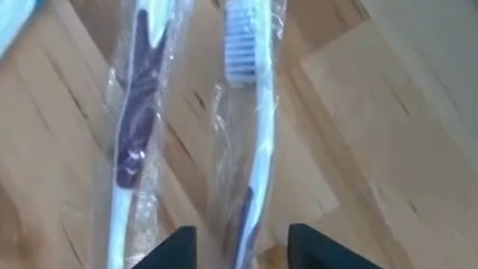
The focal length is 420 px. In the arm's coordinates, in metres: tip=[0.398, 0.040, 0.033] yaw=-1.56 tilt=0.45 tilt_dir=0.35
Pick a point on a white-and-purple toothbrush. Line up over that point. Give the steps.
White-and-purple toothbrush: pixel (261, 165)
Going straight down, the gripper lands at: (255, 229)
Offset right in the picture ≈ 0.002 m
Offset up in the picture ≈ 0.021 m
Picture right, in the arm's axes = (cos(yaw), sin(yaw)) = (cos(-1.56), sin(-1.56)) = (0.011, -1.000)
Picture up, in the arm's axes = (-sin(yaw), cos(yaw)) = (1.000, 0.011)
Move = offset right * picture right + offset up * picture up = 0.002 * (0.011, -1.000) + 0.021 * (1.000, 0.011) = (0.021, -0.002) m
Target = tip + move = (0.398, 0.040) + (0.021, -0.002) = (0.419, 0.038) m
Distance to move = sqrt(0.021^2 + (-0.002)^2) = 0.021 m
Lined up to begin with (within 0.02 m)? 0.021 >= 0.02, so no
